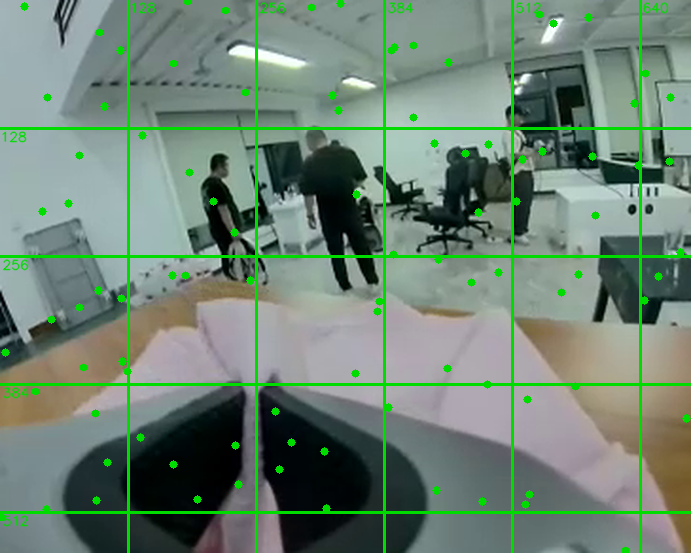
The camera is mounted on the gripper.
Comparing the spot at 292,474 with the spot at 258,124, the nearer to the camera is the spot at 292,474.
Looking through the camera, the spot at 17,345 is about 5.4 feet away.
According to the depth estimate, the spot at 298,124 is 18.4 feet from the camera.
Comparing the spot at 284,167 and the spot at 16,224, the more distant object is the spot at 284,167.
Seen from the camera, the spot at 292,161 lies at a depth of 18.7 feet.
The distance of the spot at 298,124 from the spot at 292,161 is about 2.9 feet.
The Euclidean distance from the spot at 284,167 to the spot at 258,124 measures 3.5 feet.
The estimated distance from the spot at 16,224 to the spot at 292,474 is 11.6 feet.
